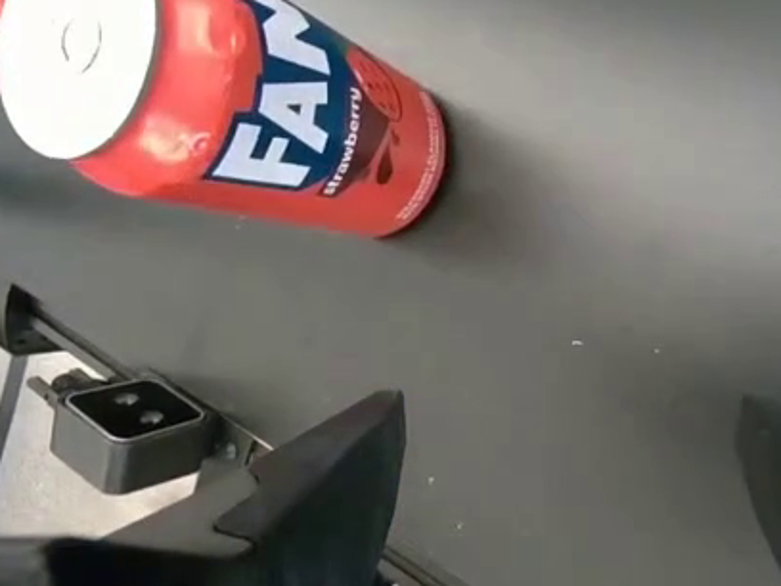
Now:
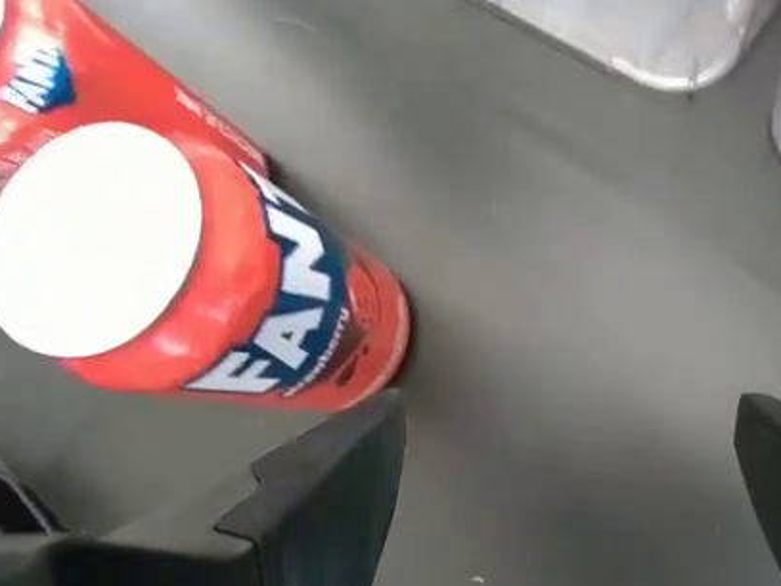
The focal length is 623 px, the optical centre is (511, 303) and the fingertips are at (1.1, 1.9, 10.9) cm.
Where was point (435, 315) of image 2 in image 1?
[473, 135]
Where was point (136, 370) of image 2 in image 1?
[144, 162]
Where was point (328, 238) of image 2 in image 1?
[311, 18]
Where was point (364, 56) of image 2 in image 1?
out of view
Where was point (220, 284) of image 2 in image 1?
[194, 46]
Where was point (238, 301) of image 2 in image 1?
[222, 65]
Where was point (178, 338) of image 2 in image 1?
[172, 115]
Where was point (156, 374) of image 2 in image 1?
[165, 164]
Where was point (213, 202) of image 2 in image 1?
out of view
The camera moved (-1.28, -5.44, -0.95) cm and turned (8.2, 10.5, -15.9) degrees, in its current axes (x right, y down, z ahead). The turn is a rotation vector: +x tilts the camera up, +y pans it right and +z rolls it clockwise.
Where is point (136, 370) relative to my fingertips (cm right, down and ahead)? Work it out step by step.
Match in image 1: (144, 162)
Lens distortion: small
Without the rotation = (144, 162) rotated by (-8.2, -10.5, 15.9) degrees = (37, 121)
Parallax in y = 121 - 370 = -249 px
Pixels from centre = 121 - 303 = -182 px
Depth = (focal length * move down - pixels from centre * move ahead) / parallax = (623 * (-5.44) - (-182) * (-0.95)) / (-249) = (-3389.12 - 172.9) / (-249) = -3562.02 / (-249) = 14.3 cm
Right of the camera = (x - centre x) * depth / focal length = (136 - 511) * 14.3 / 623 = -8.6 cm
Down from the camera = (y - centre y) * depth / focal length = (370 - 303) * 14.3 / 623 = 1.5 cm
Offset = (right, down, depth) - fingertips = (-8.6, 1.5, 14.3) - (1.1, 1.9, 10.9) = (-9.7, -0.4, 3.4) cm
Is that point where the fingertips would close? no
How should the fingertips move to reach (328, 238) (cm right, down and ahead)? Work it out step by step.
Match in image 1: (311, 18)
Lens distortion: small
Without the rotation = (311, 18) rotated by (-8.2, -10.5, 15.9) degrees = (271, 46)
Parallax in y = 46 - 238 = -192 px
Pixels from centre = 46 - 303 = -257 px
Depth = (focal length * move down - pixels from centre * move ahead) / parallax = (623 * (-5.44) - (-257) * (-0.95)) / (-192) = (-3389.12 - 244.15) / (-192) = -3633.27 / (-192) = 18.9 cm
Right of the camera = (x - centre x) * depth / focal length = (328 - 511) * 18.9 / 623 = -5.6 cm
Down from the camera = (y - centre y) * depth / focal length = (238 - 303) * 18.9 / 623 = -2.0 cm
Offset = (right, down, depth) - fingertips = (-5.6, -2.0, 18.9) - (1.1, 1.9, 10.9) = (-6.7, -3.9, 8.0) cm
Is that point where the fingertips would close? no
